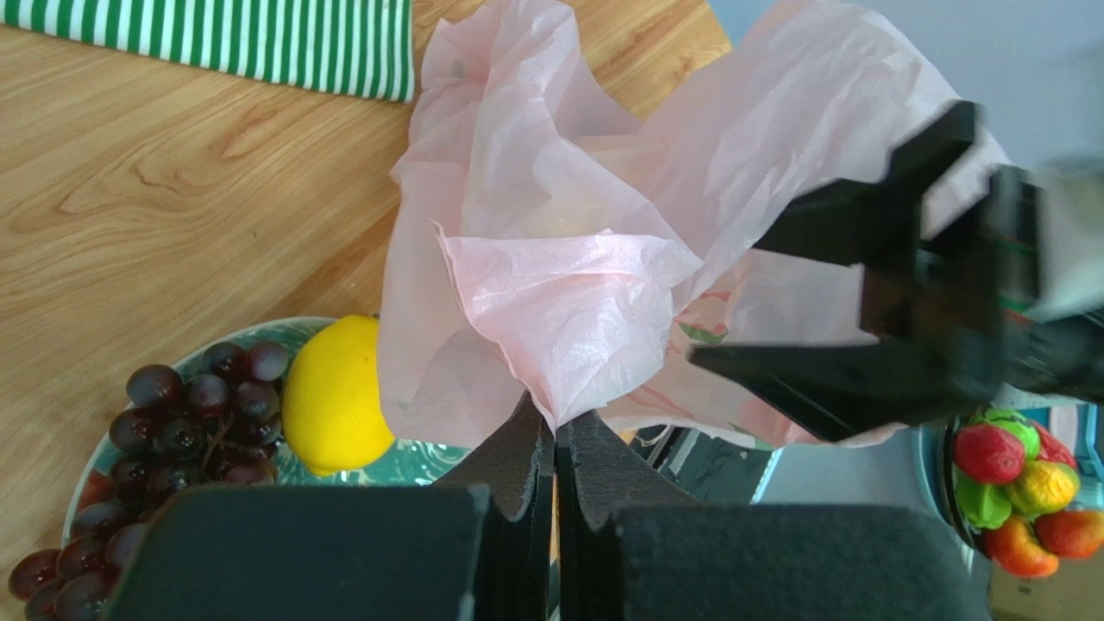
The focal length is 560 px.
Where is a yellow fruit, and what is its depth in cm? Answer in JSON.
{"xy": [339, 436], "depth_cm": 29.0}
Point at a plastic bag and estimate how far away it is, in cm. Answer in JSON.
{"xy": [573, 266], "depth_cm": 12.4}
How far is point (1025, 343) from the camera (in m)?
0.192
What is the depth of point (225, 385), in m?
0.266
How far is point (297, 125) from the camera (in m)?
0.362
